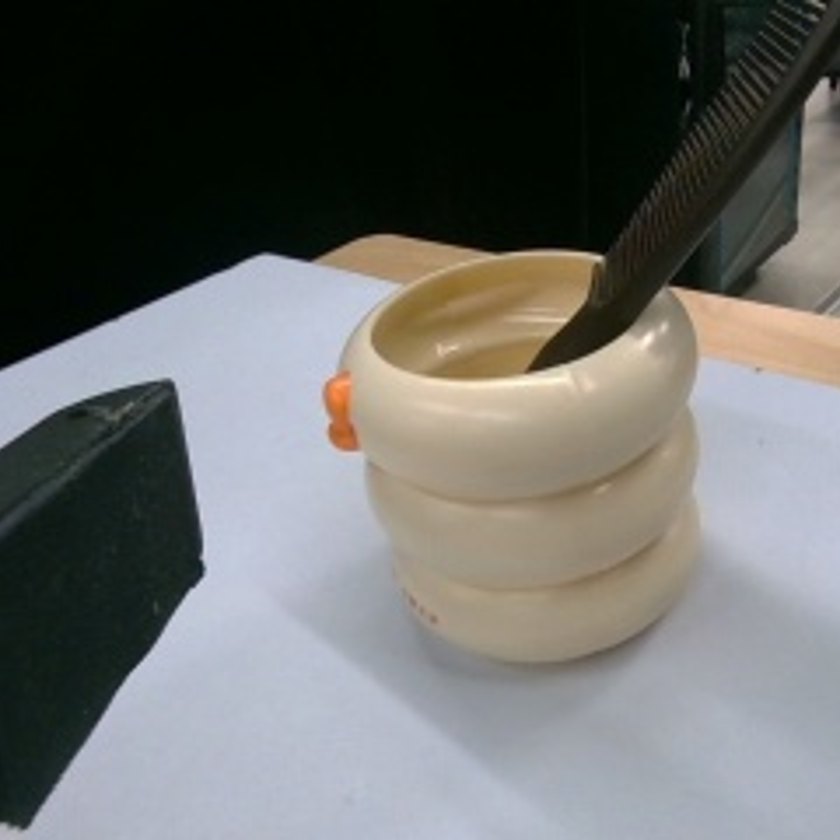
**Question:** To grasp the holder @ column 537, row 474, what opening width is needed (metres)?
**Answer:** Around 0.093 meters across.

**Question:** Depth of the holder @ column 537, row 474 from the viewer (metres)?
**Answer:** Somewhere near 0.187 meters.

